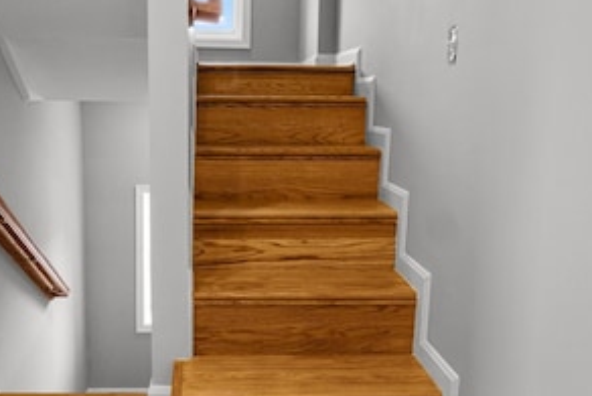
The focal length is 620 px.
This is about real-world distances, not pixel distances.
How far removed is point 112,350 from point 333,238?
13.2 feet

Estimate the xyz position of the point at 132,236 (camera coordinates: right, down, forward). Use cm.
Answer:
(-151, 36, 564)

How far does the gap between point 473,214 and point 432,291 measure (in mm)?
398

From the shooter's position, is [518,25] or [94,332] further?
[94,332]

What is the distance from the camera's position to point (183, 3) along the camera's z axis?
6.57ft

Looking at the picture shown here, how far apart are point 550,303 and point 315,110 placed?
179cm

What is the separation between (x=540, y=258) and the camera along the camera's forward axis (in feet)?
4.63

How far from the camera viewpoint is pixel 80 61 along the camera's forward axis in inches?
128

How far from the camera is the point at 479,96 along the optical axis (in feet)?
5.83

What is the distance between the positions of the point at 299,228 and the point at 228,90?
41.7 inches

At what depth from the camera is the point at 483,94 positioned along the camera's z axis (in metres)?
1.75

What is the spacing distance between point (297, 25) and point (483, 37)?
3316mm

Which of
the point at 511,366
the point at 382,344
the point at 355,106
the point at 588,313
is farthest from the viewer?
the point at 355,106

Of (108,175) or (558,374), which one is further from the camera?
(108,175)

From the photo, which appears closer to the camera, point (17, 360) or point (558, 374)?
point (558, 374)

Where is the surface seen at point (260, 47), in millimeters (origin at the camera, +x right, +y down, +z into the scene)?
(-291, -1185, 4938)

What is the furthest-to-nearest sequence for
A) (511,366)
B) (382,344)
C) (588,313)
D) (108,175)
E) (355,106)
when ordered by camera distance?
(108,175)
(355,106)
(382,344)
(511,366)
(588,313)

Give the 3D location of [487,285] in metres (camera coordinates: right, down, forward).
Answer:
(0.50, 0.23, 1.68)

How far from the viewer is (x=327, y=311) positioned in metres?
2.18

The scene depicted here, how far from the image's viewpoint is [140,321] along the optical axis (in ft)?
19.0

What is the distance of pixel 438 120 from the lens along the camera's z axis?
2114 millimetres

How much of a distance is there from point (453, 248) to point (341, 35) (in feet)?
7.76

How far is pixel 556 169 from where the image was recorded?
1.35 meters
